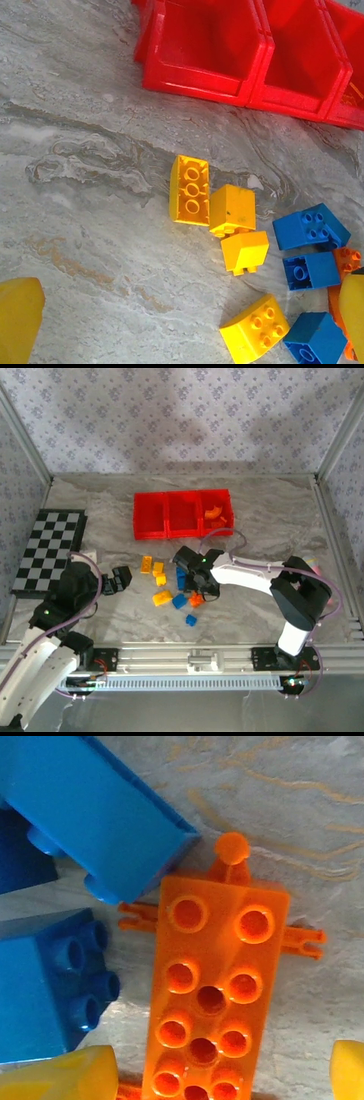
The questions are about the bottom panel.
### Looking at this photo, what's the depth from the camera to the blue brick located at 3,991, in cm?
8.7cm

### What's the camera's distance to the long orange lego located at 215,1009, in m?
0.093m

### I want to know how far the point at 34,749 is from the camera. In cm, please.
7.2cm

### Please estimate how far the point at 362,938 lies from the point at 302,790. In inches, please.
1.8in

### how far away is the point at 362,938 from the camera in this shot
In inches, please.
3.9in

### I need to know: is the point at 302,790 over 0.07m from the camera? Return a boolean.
true

